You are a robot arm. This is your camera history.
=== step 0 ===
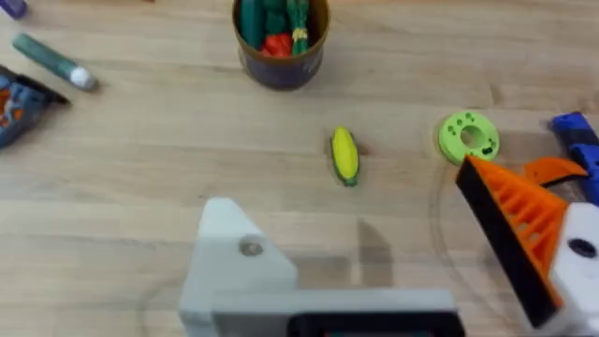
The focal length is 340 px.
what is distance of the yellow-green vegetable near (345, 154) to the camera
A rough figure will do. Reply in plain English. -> About 20 inches.
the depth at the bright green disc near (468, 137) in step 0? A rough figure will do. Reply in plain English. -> Around 23 inches.
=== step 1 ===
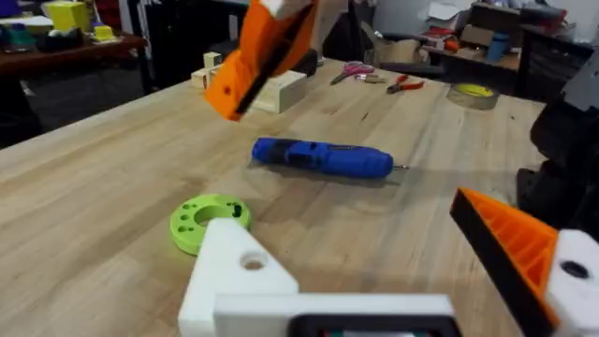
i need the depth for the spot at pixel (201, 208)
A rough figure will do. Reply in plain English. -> Around 16 inches.
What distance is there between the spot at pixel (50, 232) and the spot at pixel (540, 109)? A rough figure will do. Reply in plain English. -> That's roughly 38 inches.
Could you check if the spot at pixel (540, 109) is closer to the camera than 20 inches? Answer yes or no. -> No.
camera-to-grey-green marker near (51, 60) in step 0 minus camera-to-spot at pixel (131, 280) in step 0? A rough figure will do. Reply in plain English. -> Roughly 3 inches farther from the camera.
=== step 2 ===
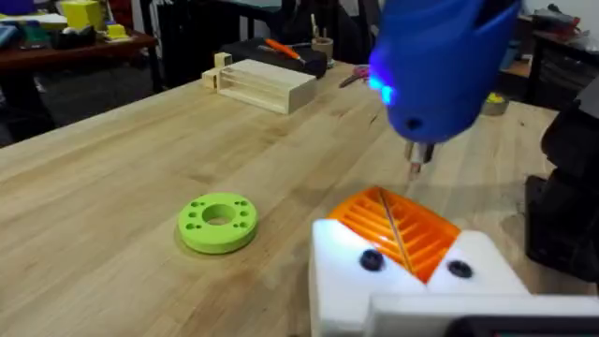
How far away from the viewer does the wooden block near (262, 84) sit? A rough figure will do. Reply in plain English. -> It's about 27 inches away.
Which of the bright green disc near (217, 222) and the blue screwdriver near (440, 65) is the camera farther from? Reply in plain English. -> I'd go with the bright green disc.
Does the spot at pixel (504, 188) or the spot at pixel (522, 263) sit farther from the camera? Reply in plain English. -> The spot at pixel (504, 188) lies farther out.
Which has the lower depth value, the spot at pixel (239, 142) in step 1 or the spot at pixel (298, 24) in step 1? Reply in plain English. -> Closer: the spot at pixel (298, 24) in step 1
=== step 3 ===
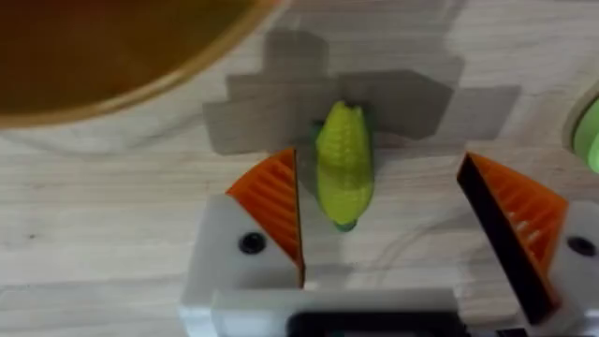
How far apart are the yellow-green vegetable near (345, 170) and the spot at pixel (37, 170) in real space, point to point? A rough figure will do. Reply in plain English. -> I get 7 inches.
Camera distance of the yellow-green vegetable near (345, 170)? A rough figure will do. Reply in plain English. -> It's 8 inches away.
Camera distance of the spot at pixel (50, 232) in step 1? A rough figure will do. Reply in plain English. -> Approximately 15 inches.
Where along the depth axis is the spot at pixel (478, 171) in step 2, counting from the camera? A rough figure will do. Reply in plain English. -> Close to 22 inches.
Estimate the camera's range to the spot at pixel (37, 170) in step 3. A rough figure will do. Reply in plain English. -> Somewhere near 7 inches.
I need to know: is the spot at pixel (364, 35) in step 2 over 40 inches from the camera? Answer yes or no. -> Yes.
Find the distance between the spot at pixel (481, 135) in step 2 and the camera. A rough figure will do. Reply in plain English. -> It's roughly 26 inches from the lens.
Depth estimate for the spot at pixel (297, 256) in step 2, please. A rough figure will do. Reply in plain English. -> 15 inches.
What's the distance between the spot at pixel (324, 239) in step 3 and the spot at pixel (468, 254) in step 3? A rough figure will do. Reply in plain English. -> Just about 5 inches.
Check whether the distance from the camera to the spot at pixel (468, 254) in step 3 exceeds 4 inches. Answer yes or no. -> Yes.
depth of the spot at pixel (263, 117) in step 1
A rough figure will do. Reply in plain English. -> Estimated at 26 inches.
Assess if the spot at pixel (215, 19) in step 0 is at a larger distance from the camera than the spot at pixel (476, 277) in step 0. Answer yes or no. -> Yes.
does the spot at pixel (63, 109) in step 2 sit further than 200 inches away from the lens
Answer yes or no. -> No.
